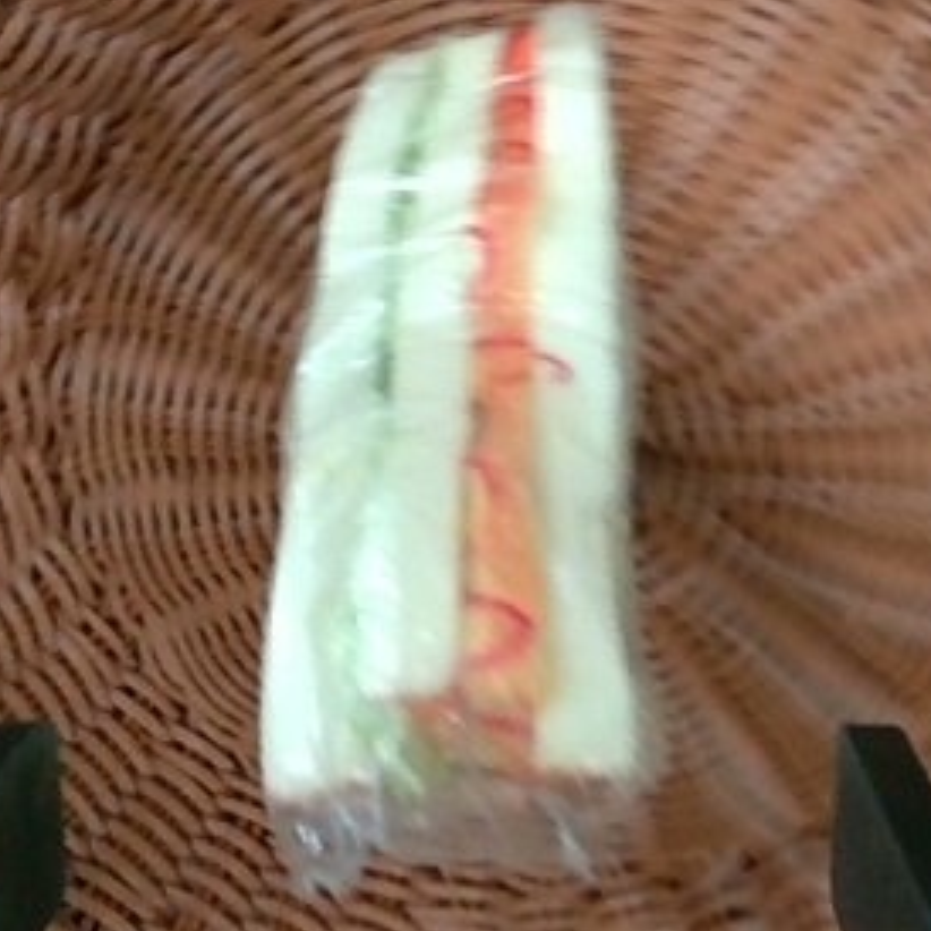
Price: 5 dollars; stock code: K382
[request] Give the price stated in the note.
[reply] 5 dollars
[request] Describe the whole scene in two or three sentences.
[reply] A sandwich in clear plastic wrap lies on a brown woven wicker surface. It has layers of white bread with a thin green filling and a thicker orange-red one. Two dark gripper tips show at the lower left and right edges, and the picture is slightly blurry.
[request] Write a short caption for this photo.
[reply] Plastic-wrapped sandwich on brown wicker
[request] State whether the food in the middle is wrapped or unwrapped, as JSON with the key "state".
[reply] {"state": "wrapped"}
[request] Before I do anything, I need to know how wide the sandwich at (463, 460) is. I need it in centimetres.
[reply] Roughly 5 cm.
